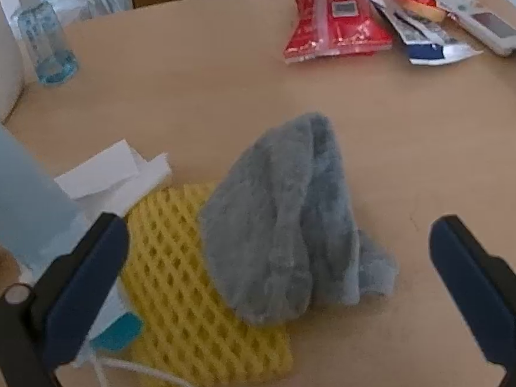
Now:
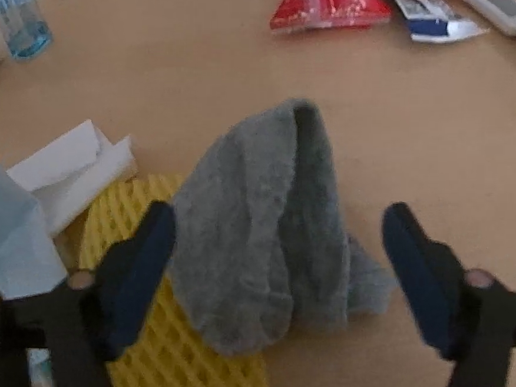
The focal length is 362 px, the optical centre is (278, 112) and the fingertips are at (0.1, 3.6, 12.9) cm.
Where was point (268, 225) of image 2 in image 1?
[292, 212]
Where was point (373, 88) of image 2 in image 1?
[378, 106]
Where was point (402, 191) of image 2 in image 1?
[404, 190]
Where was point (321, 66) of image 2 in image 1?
[331, 89]
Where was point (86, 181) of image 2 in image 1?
[126, 191]
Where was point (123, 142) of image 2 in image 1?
[159, 158]
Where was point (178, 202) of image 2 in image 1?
[214, 202]
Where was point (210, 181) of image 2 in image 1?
[241, 184]
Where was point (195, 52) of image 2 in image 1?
[216, 78]
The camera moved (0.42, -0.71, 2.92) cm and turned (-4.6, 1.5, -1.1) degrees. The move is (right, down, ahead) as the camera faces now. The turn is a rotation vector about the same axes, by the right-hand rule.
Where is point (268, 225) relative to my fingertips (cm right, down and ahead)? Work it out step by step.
In image 1: (292, 212)
Lens distortion: small
Without the rotation = (292, 212) rotated by (4.6, -1.5, 1.1) degrees = (281, 181)
Parallax in y = 181 - 225 = -44 px
Pixels from centre = 181 - 112 = 69 px
Depth = (focal length * move down - pixels from centre * move ahead) / parallax = (362 * (-0.71) - 69 * 2.92) / (-44) = (-257.02 - 201.48) / (-44) = -458.5 / (-44) = 10.4 cm
Right of the camera = (x - centre x) * depth / focal length = (268 - 278) * 10.4 / 362 = -0.3 cm
Down from the camera = (y - centre y) * depth / focal length = (225 - 112) * 10.4 / 362 = 3.2 cm
From the fingertips = (right, down, depth) - fingertips = (-0.3, 3.2, 10.4) - (0.1, 3.6, 12.9) = (-0.4, -0.4, -2.5) cm
Between the fingers? yes
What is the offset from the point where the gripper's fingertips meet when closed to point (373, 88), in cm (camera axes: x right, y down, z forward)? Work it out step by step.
In image 1: (378, 106)
Lens distortion: small
Without the rotation = (378, 106) rotated by (4.6, -1.5, 1.1) degrees = (369, 79)
Parallax in y = 79 - 88 = -9 px, too small to triangulate
Estimated depth: about 22.2 cm
Right of the camera: about 6.0 cm
Down from the camera: about -1.6 cm
From the fingertips = (right, down, depth) - fingertips = (6.0, -1.6, 22.2) - (0.1, 3.6, 12.9) = (5.9, -5.2, 9.3) cm
Between the fingers? no
